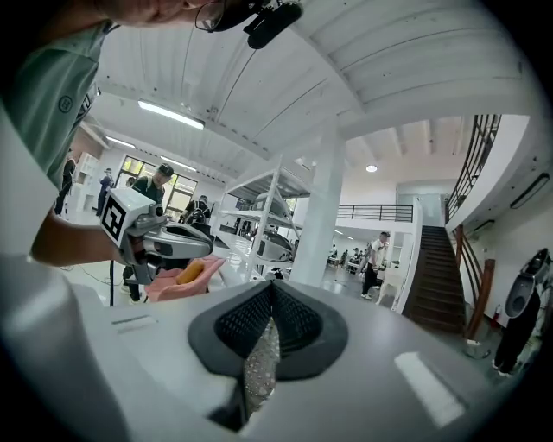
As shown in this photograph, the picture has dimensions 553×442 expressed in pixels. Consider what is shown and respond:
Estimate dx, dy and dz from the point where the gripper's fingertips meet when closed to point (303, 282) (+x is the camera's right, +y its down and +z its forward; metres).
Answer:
(0.267, 0.536, 0.979)

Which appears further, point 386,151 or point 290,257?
point 386,151

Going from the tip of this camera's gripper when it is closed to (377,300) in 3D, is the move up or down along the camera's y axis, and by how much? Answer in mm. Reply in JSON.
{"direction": "down", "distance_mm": 1875}

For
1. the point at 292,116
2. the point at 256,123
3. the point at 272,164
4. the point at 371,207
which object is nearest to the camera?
the point at 292,116

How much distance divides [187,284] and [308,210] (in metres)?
1.396

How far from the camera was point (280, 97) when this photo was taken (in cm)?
130.3

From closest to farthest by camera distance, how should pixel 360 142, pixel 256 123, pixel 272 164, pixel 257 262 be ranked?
pixel 257 262
pixel 256 123
pixel 272 164
pixel 360 142

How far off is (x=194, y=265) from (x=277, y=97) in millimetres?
2312

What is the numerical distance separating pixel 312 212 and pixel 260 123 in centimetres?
170.3

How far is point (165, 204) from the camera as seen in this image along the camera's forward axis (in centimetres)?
442.0

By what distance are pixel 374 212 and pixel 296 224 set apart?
5851mm

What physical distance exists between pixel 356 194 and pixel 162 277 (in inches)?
309.10

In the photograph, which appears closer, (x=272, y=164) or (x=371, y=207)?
(x=272, y=164)

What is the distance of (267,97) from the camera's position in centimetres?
135.0

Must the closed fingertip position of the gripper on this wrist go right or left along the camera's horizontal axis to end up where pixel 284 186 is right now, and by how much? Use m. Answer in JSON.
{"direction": "right", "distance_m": 0.127}

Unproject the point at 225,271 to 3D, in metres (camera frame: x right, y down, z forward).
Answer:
(-0.659, 0.723, 1.603)

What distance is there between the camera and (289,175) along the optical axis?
1.246 m

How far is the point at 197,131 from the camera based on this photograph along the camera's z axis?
226.1 cm

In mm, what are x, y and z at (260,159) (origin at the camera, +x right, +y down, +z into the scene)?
(-313, -1276, 2729)

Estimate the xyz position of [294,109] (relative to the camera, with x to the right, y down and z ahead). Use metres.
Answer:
(0.261, -1.448, 1.449)

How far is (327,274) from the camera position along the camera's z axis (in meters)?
4.103

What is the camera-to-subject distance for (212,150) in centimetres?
298.8

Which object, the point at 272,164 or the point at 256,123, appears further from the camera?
the point at 272,164

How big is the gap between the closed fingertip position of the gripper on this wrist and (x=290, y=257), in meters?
1.357

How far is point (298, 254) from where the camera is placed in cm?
124.2

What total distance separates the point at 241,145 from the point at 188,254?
8.591ft

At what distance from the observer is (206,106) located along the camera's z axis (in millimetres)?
1584
